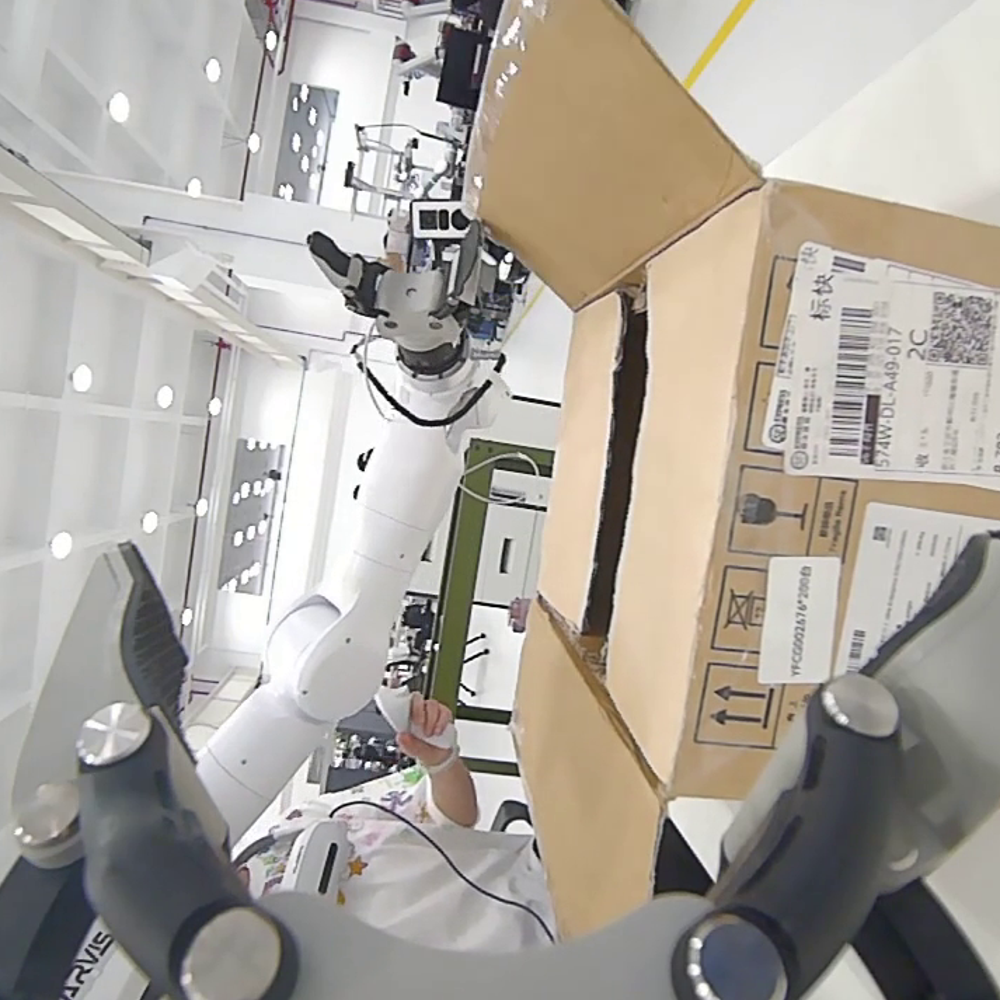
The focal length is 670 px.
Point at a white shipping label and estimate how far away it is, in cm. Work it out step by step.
Pixel: (903, 375)
Edge pixels: (907, 478), (945, 277)
Size in the image = sqrt((945 - 907)^2 + (478 - 277)^2) = 205 px
Physical size: about 7.9 cm
Distance = focal length * physical size / size in the image = 670 * 7.9 / 205 = 25.8 cm
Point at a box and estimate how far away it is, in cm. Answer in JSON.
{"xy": [809, 390], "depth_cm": 25.1}
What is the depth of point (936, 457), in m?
0.260
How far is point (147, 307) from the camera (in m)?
6.535
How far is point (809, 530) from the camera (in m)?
0.254
